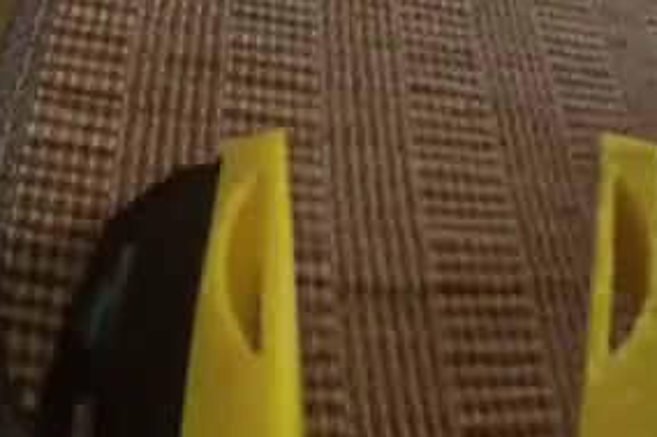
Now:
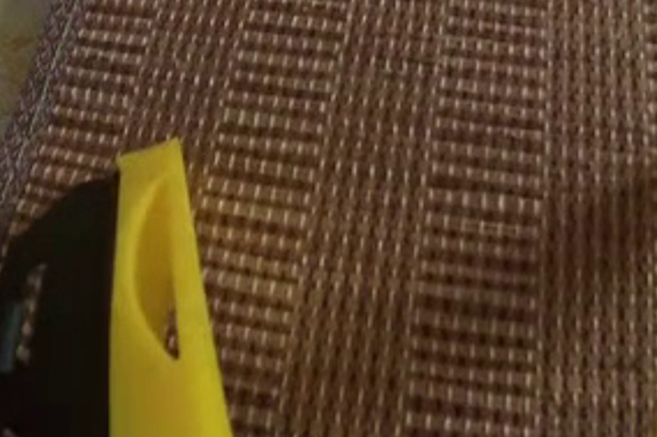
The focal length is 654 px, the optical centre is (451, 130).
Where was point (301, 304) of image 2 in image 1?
[330, 178]
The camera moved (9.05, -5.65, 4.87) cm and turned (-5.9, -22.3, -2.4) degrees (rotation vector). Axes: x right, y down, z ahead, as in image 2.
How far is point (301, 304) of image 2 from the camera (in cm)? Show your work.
Same point in image 1: (330, 178)
Lens distortion: small
With the camera's turn undone = (330, 178) rotated by (5.9, 22.3, 2.4) degrees = (587, 110)
Disparity in x = 587 - 301 = 286 px
Pixels from centre = 587 - 451 = 136 px
Depth = (focal length × move right - pixels from centre × move ahead) / disparity = (654 × 9.05 - 136 × 4.87) / 286 = (5918.7 - 662.32) / 286 = 5256.38 / 286 = 18.4 cm
